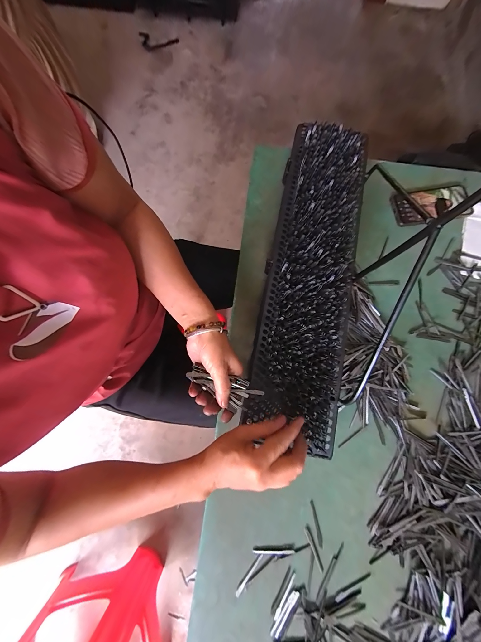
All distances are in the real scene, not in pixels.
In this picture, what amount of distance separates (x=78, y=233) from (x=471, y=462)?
2.208 ft

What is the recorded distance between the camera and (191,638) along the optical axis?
345 mm

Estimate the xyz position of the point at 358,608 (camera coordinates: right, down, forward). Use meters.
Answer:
(0.188, 0.457, 0.355)

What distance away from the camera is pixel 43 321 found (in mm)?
213

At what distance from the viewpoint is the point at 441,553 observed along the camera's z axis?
361 millimetres

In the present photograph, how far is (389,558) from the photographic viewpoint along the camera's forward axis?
0.362 m

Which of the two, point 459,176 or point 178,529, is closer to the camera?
point 459,176

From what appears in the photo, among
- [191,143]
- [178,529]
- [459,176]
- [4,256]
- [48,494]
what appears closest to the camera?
[4,256]

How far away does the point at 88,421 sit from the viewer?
94.0 centimetres

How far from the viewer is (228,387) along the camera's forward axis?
0.997 feet

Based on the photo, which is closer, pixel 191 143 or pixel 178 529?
pixel 178 529

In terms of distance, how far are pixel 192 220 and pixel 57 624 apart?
1.724m

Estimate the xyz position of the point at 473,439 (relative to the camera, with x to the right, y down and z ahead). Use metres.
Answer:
(0.417, 0.212, 0.400)

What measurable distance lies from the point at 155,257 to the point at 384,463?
0.511 m

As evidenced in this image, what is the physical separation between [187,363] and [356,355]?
0.330 meters

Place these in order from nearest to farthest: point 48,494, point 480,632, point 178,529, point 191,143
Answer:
point 48,494
point 480,632
point 178,529
point 191,143

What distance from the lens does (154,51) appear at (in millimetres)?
1523

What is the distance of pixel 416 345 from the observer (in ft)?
1.431

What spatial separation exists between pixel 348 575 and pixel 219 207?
53.45 inches

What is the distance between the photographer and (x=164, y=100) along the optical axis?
135.8 cm

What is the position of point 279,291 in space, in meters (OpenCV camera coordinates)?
(0.067, -0.050, 0.383)

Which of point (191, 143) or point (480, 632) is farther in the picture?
point (191, 143)

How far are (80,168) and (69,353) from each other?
0.586 ft
